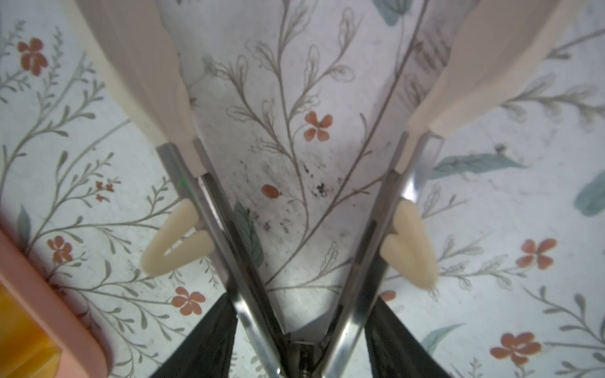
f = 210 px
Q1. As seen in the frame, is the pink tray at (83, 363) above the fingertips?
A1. no

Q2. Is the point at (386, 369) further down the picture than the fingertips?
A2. yes

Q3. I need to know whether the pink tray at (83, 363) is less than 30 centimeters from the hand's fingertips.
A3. yes

